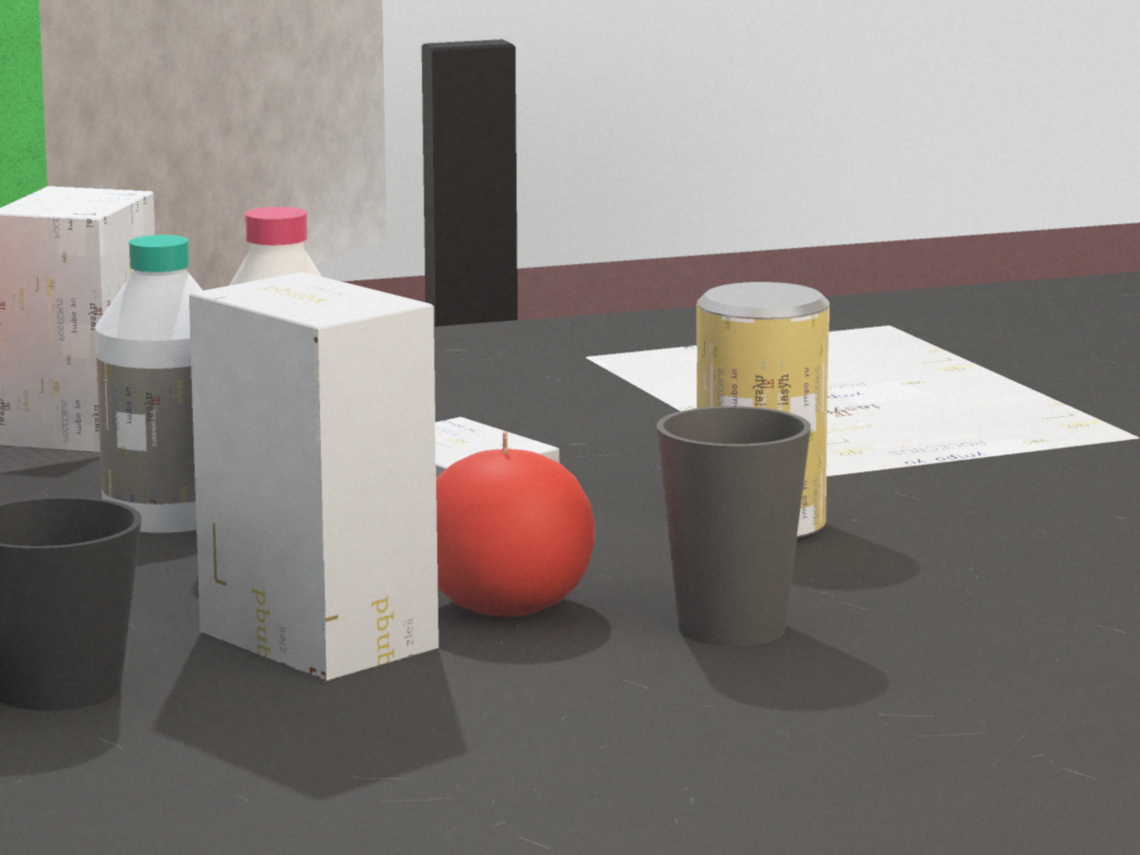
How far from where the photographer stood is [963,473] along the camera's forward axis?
1820 millimetres

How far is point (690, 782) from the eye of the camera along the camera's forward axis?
1376 millimetres

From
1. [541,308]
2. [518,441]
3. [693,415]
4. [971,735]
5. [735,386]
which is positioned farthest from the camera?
[541,308]

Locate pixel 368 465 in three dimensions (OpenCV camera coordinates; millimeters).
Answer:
(-89, 17, 1490)

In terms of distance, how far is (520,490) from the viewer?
155.0cm

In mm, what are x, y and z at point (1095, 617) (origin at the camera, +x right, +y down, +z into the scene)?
(246, 89, 1581)

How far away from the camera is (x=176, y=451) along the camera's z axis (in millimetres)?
1709

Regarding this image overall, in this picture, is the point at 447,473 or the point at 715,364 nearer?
the point at 447,473

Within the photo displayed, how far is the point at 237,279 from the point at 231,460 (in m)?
0.16

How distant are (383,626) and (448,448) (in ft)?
0.87

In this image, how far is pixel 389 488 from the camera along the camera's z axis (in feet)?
4.92

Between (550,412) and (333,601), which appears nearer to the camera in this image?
(333,601)

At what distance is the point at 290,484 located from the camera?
1.49 m

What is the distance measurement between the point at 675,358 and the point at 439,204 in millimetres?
3144

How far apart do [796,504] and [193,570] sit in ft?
1.03

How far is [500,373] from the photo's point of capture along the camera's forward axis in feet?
6.68

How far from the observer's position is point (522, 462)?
1565 millimetres
